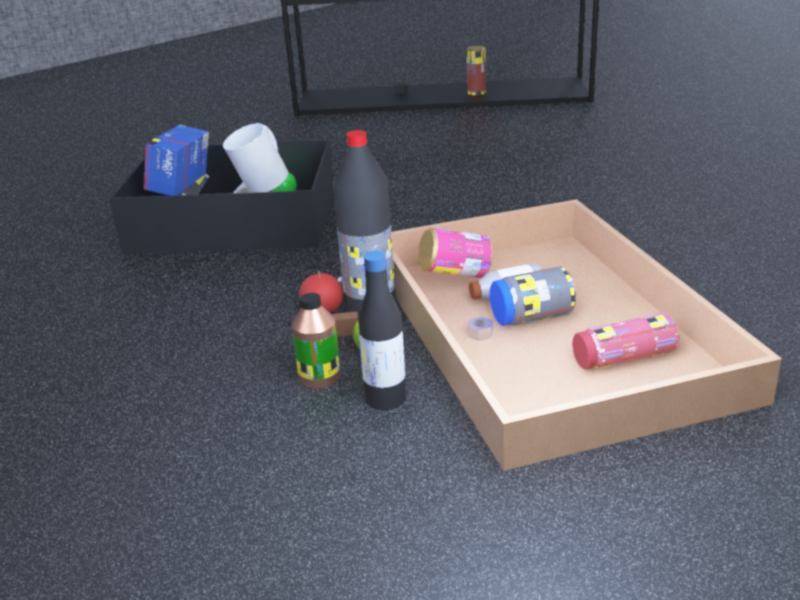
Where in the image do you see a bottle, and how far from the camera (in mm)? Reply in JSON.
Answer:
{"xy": [381, 338], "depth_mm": 1176}

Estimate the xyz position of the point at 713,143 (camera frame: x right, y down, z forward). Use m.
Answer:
(0.763, -0.381, 2.110)

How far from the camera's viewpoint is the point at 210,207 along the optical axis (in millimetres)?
1686

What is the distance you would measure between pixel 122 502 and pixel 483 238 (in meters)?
0.71

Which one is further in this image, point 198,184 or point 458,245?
point 198,184

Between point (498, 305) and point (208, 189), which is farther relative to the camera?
point (208, 189)

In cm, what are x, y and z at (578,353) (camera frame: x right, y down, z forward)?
(26.5, 7.9, 128.6)

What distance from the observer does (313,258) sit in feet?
5.50

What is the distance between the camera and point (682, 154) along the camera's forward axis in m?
2.06

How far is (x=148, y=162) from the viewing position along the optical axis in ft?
5.66

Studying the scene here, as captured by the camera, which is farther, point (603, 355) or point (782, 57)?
point (782, 57)

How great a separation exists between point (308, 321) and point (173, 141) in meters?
0.69

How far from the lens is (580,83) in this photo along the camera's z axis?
257.5 cm

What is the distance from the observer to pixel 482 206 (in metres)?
1.85

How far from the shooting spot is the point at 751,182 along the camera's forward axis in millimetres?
1885

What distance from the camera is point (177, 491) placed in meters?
1.11

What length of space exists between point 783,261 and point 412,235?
2.196 feet

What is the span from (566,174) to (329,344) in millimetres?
936
